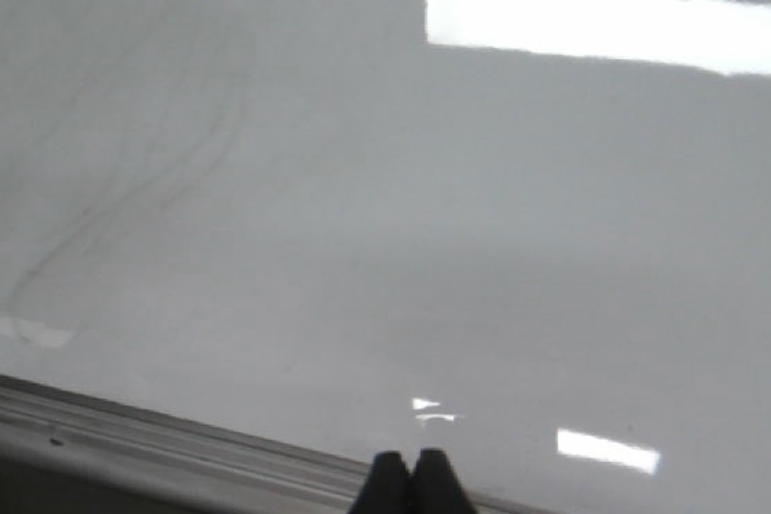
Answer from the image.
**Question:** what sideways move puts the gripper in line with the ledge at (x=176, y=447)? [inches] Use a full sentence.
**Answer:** The lateral move that lines the hand up with the ledge at (x=176, y=447) is 2.3 inches left.

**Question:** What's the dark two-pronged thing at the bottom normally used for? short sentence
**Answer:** It looks like a gripper, which is used for grasping and holding objects.

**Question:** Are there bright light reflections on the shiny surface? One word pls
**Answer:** Yes

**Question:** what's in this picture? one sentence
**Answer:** A glossy pale grey surface, likely a whiteboard, with faint dark smudges on its left side, a metallic rail along its lower edge and dark gripper tips at the bottom.

